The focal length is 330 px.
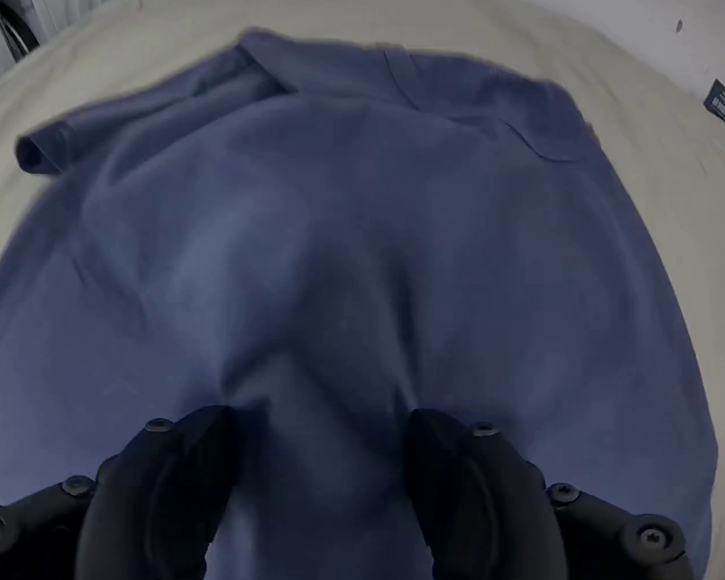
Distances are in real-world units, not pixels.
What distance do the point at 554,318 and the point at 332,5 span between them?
39.5 cm

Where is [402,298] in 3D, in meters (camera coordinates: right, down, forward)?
(0.019, 0.004, 0.151)

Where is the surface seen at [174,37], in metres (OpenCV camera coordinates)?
(-0.194, -0.268, 0.236)

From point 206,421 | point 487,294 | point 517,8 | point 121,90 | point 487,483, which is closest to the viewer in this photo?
point 487,483

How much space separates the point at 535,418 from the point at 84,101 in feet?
1.340

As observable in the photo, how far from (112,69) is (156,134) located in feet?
0.581

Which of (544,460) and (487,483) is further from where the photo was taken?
(544,460)

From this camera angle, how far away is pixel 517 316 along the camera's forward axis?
0.519ft

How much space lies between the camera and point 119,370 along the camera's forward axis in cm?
12.8

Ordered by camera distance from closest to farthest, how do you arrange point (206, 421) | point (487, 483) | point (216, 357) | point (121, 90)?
point (487, 483) → point (206, 421) → point (216, 357) → point (121, 90)

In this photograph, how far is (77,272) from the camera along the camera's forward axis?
0.453 ft

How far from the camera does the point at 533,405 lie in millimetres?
147

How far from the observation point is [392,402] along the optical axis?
0.441 ft

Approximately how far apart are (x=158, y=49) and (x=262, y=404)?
346mm

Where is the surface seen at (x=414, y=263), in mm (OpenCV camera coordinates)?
(25, -13, 157)

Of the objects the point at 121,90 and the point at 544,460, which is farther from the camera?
the point at 121,90

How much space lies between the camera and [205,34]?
0.779ft

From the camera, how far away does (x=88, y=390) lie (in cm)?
12.1

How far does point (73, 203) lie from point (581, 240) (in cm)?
32.5

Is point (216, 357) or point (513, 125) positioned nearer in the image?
point (216, 357)

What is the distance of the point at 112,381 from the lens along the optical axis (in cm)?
12.5

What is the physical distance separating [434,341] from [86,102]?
1.095ft

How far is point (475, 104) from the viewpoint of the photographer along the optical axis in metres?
0.206
